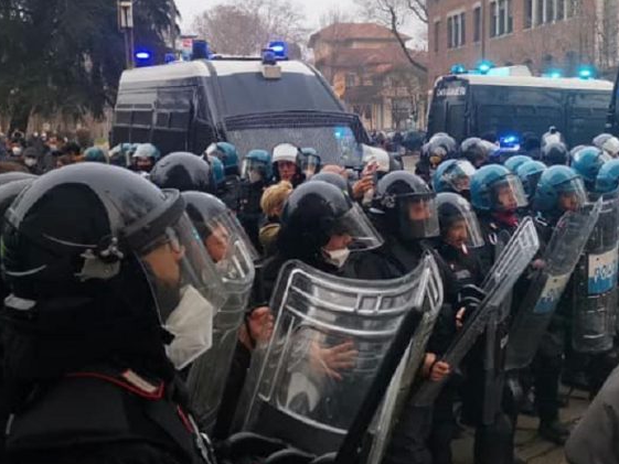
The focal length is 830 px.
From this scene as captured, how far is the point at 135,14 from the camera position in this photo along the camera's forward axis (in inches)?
1101

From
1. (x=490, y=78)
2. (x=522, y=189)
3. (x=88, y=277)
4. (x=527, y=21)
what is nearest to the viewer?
(x=88, y=277)

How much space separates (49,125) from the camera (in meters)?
34.5

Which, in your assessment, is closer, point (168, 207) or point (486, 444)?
point (168, 207)

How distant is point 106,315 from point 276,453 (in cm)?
61

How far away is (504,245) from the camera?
510cm

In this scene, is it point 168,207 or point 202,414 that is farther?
point 202,414

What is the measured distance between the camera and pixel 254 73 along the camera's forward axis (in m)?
11.1

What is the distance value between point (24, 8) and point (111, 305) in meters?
28.0

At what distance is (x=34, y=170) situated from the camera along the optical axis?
566 inches

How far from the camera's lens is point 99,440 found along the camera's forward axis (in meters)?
1.43

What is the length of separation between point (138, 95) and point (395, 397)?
476 inches

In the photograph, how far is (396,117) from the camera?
1876 inches

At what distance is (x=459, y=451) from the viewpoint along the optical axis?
5.32m

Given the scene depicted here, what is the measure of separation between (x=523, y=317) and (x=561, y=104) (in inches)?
439

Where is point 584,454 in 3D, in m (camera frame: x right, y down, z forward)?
(0.95, 0.77, 2.83)

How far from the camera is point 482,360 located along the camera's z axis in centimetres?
435

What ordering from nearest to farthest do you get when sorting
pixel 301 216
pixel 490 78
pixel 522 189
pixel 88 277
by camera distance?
pixel 88 277, pixel 301 216, pixel 522 189, pixel 490 78

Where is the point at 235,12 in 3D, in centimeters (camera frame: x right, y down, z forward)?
(-538, -1613, 6127)

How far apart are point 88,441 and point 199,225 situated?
1571 millimetres

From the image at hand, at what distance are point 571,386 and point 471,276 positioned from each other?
212 centimetres

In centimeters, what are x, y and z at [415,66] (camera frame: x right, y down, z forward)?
(630, -981, 4884)

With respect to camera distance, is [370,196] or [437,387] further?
[370,196]
